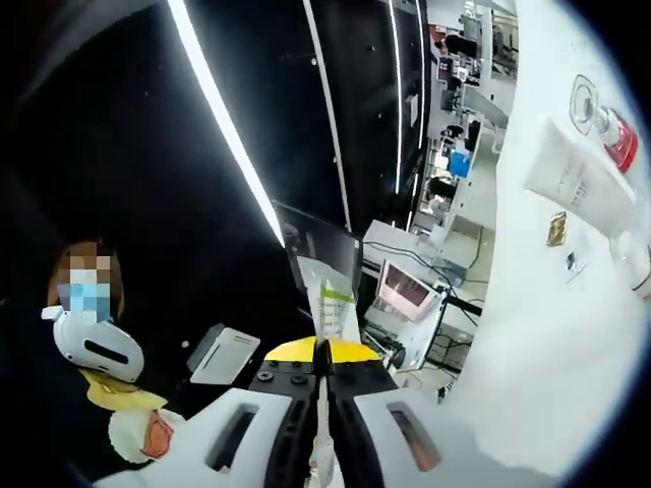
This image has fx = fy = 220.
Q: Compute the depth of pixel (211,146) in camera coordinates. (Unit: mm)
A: 1729mm
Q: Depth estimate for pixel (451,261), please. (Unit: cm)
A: 320.4cm
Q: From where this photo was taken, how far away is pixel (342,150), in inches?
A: 126.4in
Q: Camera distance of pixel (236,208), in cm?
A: 224.3cm
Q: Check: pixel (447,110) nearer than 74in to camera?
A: no
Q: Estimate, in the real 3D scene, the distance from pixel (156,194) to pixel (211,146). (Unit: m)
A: 0.698m
